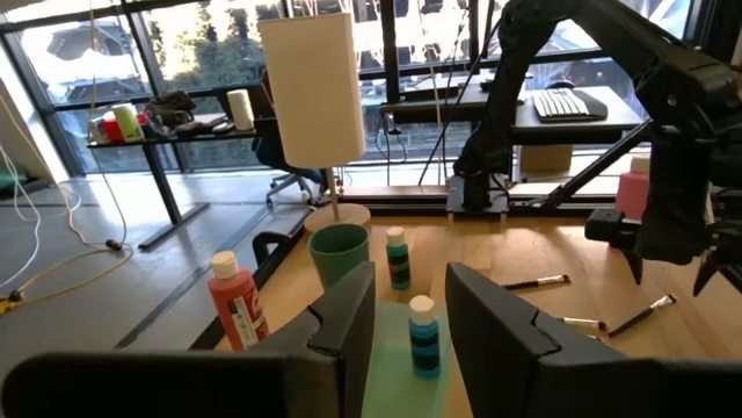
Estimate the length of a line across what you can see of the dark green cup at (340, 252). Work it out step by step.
True span ≈ 7.7 cm
Opposite edges: (314, 262), (367, 243)
Span in the image = sqrt((367 - 314)^2 + (262 - 243)^2) = 56 px
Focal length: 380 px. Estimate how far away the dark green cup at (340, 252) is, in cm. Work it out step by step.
Depth = focal length * true span / span in the image = 380 * 7.7 / 56 = 52.2 cm
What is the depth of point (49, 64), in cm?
386.1
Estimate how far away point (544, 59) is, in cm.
308.4
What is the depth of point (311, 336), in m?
0.06
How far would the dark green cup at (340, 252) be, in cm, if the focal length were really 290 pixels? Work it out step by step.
Depth = focal length * true span / span in the image = 290 * 7.7 / 56 = 39.9 cm
